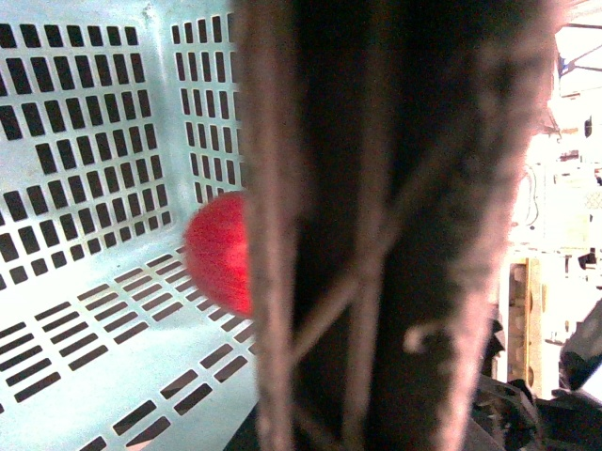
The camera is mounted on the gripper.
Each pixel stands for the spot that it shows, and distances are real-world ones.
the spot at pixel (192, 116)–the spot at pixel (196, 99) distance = 16 mm.
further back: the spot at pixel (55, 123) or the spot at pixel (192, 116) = The spot at pixel (192, 116).
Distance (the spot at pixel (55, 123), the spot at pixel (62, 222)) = 69 mm.
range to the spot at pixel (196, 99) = 290 mm.
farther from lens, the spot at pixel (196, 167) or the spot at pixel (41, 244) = The spot at pixel (196, 167).
